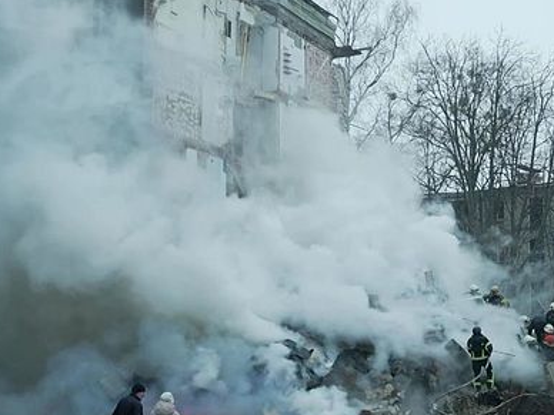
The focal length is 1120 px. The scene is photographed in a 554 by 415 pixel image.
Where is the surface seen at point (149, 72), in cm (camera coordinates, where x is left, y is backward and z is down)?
(305, -2753, -326)

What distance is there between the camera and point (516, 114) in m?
37.1

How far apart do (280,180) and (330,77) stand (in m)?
8.00

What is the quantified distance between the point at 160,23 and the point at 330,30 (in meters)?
9.38

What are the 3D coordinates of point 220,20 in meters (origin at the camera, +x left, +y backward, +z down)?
(1.55, -31.83, -5.23)

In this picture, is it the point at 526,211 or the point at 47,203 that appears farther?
the point at 526,211

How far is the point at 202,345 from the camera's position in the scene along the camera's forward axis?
20888 millimetres

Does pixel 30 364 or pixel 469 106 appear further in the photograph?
pixel 469 106

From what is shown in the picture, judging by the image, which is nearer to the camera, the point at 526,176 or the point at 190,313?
the point at 190,313

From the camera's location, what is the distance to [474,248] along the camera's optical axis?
34.8 m

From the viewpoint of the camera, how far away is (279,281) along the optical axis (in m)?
23.4

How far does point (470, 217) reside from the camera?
35.7 m

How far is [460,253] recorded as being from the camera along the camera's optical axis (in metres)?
31.8

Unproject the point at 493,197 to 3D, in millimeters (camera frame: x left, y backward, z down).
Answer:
(-7174, -36703, -341)

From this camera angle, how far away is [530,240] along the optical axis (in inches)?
1512

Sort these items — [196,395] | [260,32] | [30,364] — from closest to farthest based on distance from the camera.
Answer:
[196,395]
[30,364]
[260,32]

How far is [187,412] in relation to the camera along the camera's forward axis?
766 inches

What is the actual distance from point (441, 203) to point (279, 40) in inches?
326

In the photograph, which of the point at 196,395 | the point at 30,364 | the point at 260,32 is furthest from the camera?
the point at 260,32

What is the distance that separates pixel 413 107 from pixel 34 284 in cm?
1802

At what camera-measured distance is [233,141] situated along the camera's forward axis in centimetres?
3113

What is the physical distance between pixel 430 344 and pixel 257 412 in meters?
5.58

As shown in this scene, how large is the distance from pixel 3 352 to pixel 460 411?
9646 millimetres
